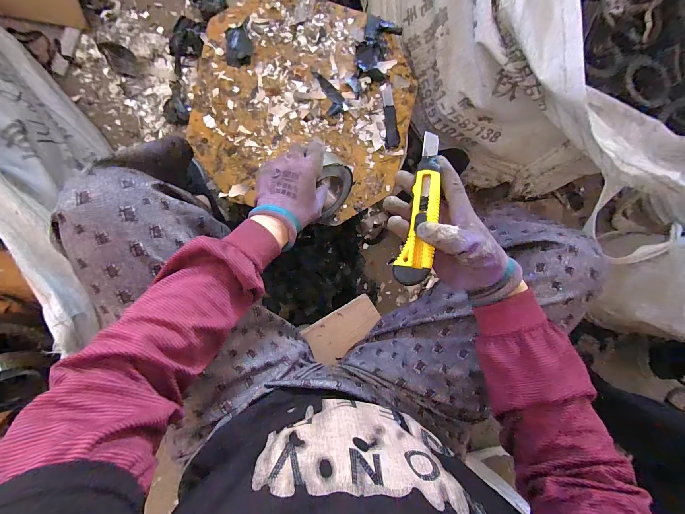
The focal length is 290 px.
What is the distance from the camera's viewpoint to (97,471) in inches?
6.94

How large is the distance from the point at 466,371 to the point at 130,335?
38.9cm

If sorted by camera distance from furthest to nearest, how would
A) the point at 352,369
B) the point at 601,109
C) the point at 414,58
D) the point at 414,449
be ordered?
the point at 414,58 > the point at 601,109 > the point at 352,369 > the point at 414,449

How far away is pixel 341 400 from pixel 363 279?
0.492 m

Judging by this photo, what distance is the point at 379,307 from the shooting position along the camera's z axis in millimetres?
833

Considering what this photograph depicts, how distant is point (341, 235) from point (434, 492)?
0.593 m

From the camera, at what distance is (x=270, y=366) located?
413mm

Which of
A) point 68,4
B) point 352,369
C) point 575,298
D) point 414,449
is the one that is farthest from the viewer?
point 68,4

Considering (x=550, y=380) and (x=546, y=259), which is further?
(x=546, y=259)

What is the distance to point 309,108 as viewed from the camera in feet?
1.657

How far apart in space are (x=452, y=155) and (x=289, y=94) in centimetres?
41.7

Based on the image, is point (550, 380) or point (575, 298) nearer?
point (550, 380)

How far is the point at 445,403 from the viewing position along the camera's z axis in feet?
1.351

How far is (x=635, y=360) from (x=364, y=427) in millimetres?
1074

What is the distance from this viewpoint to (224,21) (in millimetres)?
476

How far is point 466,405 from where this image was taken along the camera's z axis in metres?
0.405

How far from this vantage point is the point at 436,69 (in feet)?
1.907

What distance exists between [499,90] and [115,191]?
61.9 centimetres

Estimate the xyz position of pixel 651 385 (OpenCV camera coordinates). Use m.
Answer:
(0.929, 0.386, 0.887)

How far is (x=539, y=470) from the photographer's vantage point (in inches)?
11.10

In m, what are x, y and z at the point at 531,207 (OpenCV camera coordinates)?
(0.551, -0.144, 0.859)

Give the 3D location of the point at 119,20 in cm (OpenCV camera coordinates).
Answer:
(-52.6, -55.8, 69.4)

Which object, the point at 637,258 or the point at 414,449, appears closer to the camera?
the point at 414,449
